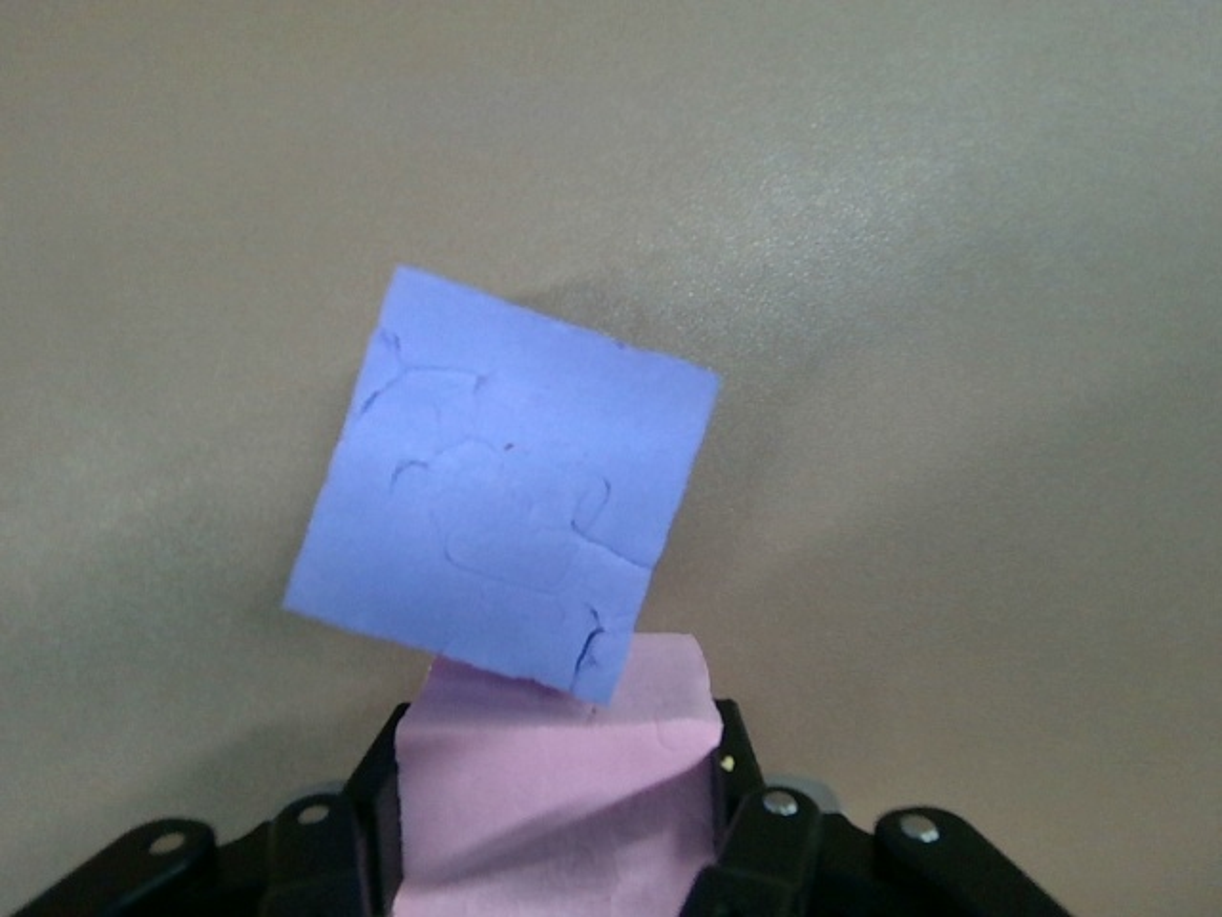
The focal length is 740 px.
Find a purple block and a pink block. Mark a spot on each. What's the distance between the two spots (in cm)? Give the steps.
Purple block: pixel (516, 453), depth ≈ 12.8 cm
Pink block: pixel (548, 803), depth ≈ 13.3 cm
Difference in the image plane ≈ 6.3 cm
Depth difference = 13.3 - 12.8 = 0.5 cm
Straight-line distance = √(difference in the image plane² + depth difference²) = √(6.3² + 0.5²) = 6.3 cm
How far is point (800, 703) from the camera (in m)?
0.194
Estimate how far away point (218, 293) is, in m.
0.178
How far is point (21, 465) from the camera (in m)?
0.176
